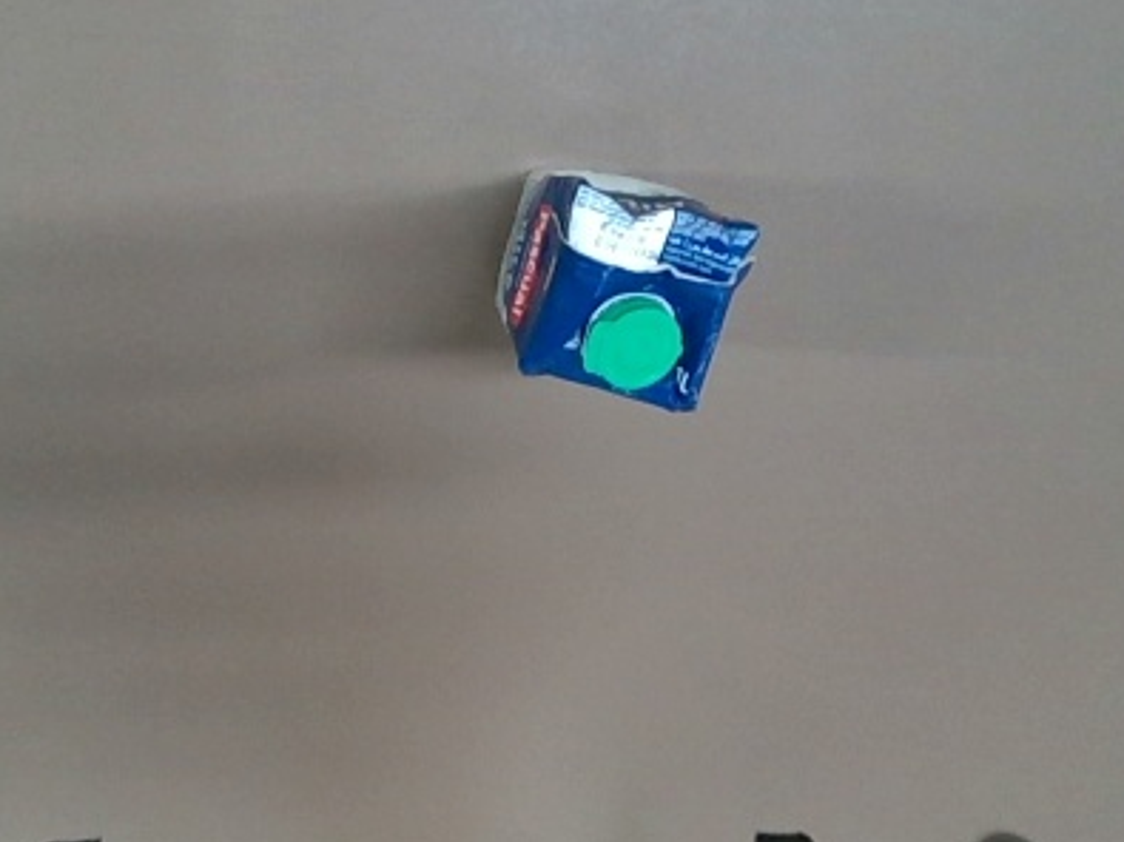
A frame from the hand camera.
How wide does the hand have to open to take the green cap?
0.033 metres
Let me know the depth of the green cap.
0.371 metres
